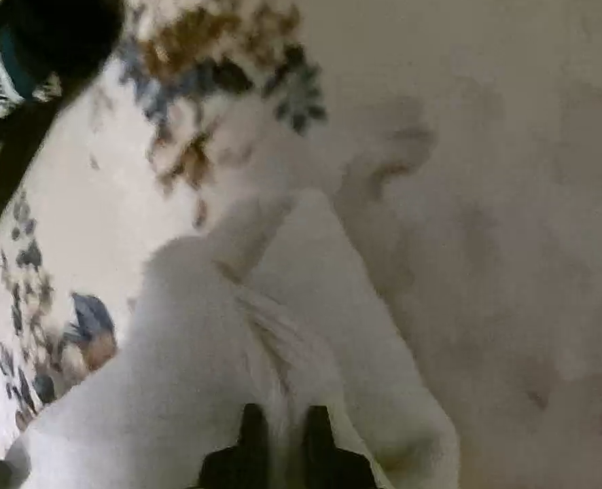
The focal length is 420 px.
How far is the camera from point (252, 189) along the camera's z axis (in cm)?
19.2

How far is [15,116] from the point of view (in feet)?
0.834

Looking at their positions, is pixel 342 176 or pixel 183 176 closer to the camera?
pixel 342 176

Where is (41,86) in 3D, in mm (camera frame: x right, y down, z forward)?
(-179, -119, 240)

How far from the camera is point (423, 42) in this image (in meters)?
0.145

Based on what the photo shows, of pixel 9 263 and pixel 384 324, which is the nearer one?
pixel 384 324

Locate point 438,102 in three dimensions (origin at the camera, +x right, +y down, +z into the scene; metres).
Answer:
(0.051, -0.054, 0.143)

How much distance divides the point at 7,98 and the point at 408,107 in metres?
0.261

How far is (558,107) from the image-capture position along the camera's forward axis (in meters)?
0.120

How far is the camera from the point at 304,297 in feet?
0.510

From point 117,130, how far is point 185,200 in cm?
8.9

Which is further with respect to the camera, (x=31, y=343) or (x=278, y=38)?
(x=31, y=343)

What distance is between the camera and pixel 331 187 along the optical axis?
168 millimetres

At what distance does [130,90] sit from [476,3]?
211 mm

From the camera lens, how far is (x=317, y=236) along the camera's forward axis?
163 millimetres

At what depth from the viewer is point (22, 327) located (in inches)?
13.73

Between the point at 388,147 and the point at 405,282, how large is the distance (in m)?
0.052

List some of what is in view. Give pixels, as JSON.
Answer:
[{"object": "small white knitted garment", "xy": [184, 365]}]
